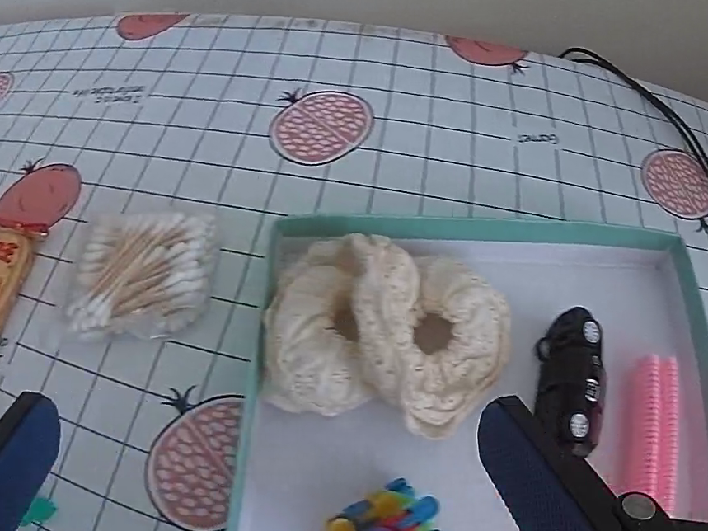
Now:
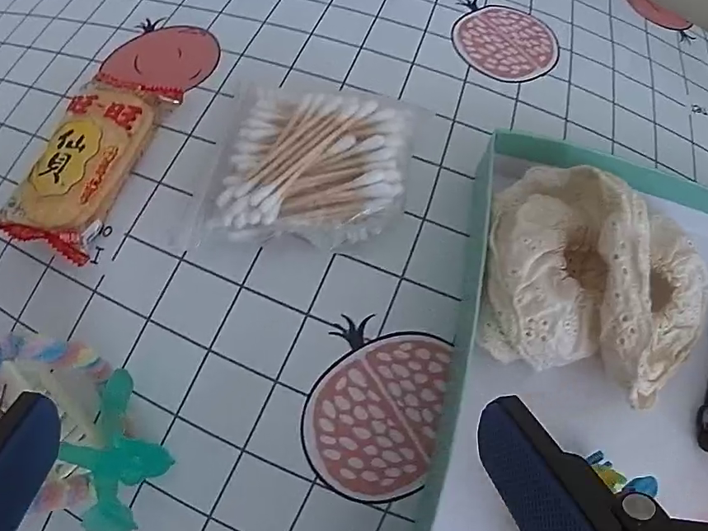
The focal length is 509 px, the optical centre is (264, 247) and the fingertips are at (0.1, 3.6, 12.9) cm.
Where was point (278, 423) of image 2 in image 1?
[129, 476]
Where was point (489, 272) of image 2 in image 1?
[265, 341]
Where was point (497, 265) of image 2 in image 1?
[269, 333]
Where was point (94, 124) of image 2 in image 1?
out of view
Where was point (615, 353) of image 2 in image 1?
[381, 393]
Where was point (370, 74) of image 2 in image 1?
[196, 184]
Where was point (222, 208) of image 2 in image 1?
[71, 316]
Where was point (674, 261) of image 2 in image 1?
[450, 300]
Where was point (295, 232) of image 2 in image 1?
[125, 329]
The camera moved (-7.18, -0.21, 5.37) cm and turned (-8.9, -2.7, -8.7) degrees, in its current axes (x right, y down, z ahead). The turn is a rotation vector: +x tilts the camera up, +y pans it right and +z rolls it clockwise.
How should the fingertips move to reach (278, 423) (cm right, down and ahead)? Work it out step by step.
Match in image 1: (129, 476)
Lens distortion: too large to triangulate
Depth by eye: about 18.0 cm
Right of the camera: about 0.5 cm
Down from the camera: about 6.5 cm
Offset = (right, down, depth) - fingertips = (0.5, 6.5, 18.0) - (0.1, 3.6, 12.9) = (0.4, 2.9, 5.1) cm
Between the fingers? no
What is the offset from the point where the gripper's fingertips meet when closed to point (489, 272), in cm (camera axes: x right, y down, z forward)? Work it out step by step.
Match in image 1: (265, 341)
Lens distortion: too large to triangulate
Depth by eye: about 16.6 cm
Right of the camera: about 7.9 cm
Down from the camera: about 0.9 cm
Offset = (right, down, depth) - fingertips = (7.9, 0.9, 16.6) - (0.1, 3.6, 12.9) = (7.8, -2.7, 3.7) cm
Between the fingers? no
